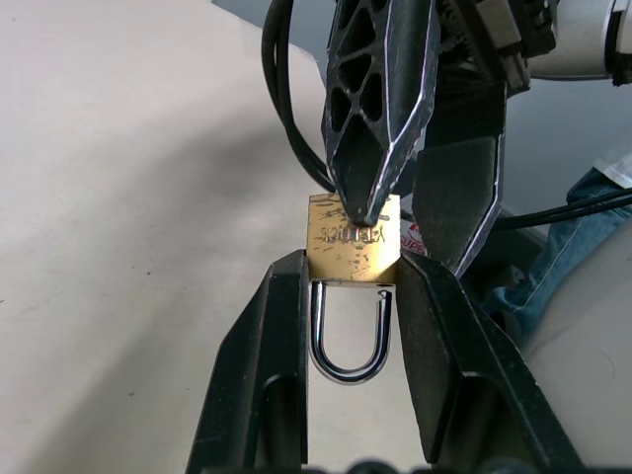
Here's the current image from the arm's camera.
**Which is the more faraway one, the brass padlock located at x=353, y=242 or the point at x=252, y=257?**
the point at x=252, y=257

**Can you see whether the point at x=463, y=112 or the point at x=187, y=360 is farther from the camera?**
the point at x=187, y=360

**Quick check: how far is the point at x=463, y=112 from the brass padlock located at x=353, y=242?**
2.8 in

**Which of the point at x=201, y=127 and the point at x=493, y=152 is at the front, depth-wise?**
the point at x=493, y=152

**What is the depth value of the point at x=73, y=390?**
5.8 in

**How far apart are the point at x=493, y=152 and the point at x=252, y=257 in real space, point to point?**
6.3 in

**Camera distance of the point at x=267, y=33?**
5.4 in

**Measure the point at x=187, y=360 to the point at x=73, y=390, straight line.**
1.8 in

